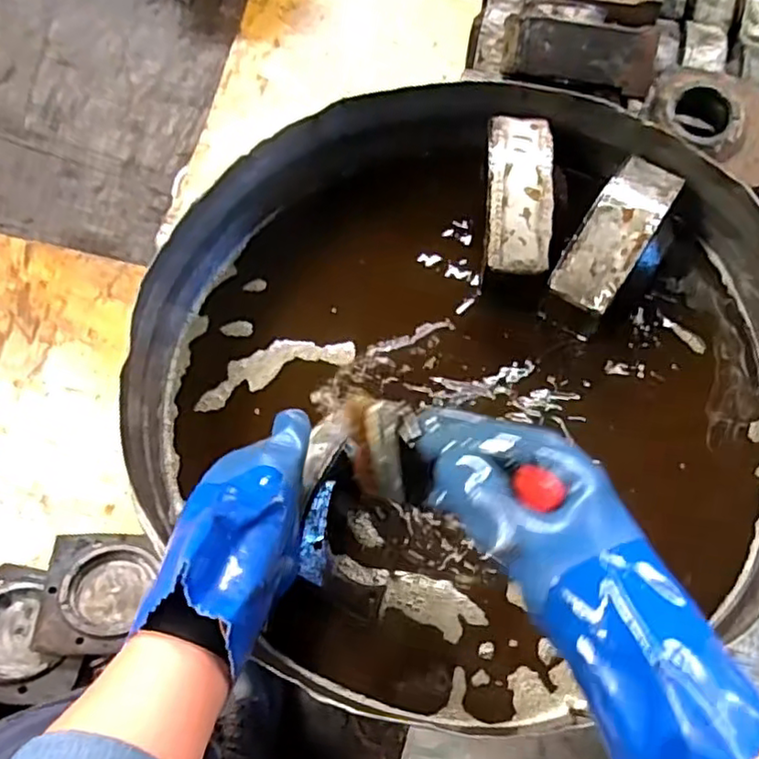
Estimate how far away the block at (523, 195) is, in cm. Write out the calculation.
Edges: (522, 118), (518, 275)
Actual size ≈ 14.2 cm
Size in the image = √((522 − 518)² + (275 − 118)²) = 157 px
Focal length ≈ 650 px
Distance from the camera = focal length × actual size ÷ size in the image = 650 × 14.2 ÷ 157 = 58.8 cm
